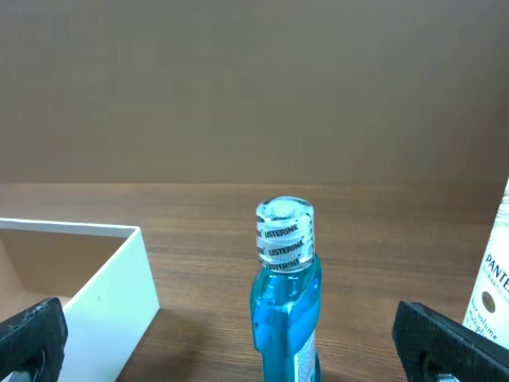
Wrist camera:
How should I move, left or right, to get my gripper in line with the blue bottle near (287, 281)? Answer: Right.
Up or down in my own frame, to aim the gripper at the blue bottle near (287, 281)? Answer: Down.
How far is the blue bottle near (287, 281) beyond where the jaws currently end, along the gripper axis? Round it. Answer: Approx. 7 cm.
